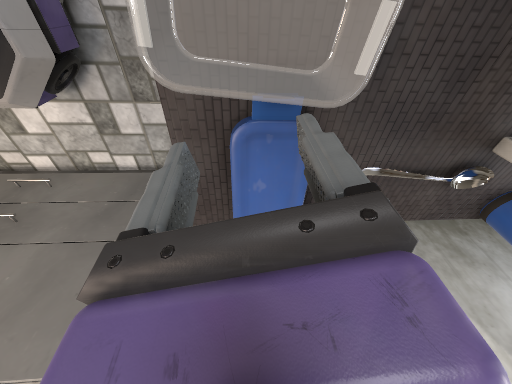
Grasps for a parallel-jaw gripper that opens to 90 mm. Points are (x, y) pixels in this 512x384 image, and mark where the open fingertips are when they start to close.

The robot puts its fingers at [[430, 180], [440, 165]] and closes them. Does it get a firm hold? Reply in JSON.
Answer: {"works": true}

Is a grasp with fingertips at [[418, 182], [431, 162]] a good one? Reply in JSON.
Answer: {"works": true}

